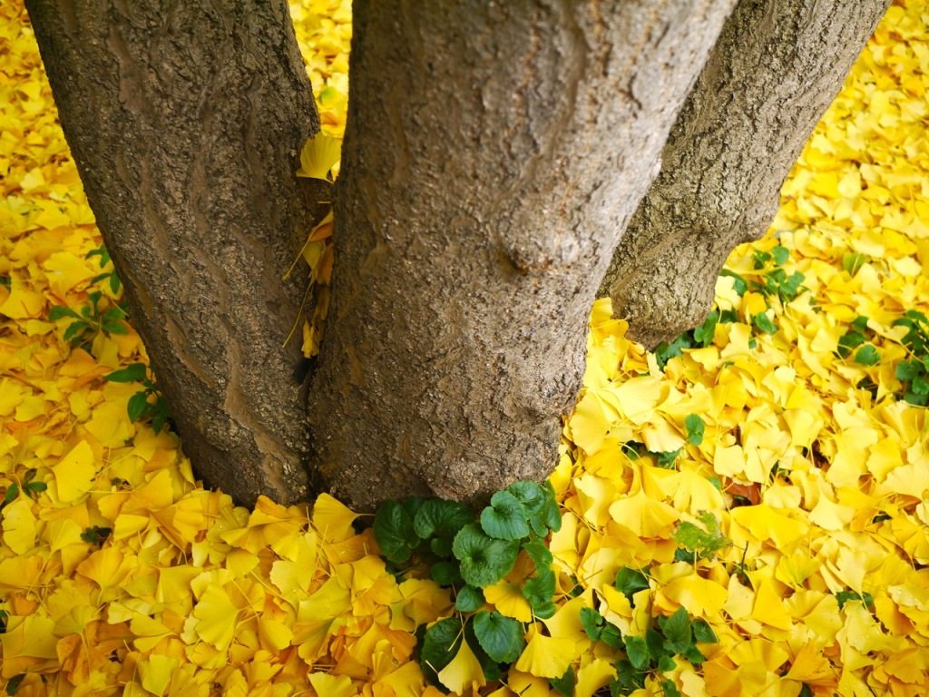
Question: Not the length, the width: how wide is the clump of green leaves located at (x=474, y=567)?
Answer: roughly 6.1 inches

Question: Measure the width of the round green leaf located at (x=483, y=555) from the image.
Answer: Approximately 2.2 inches.

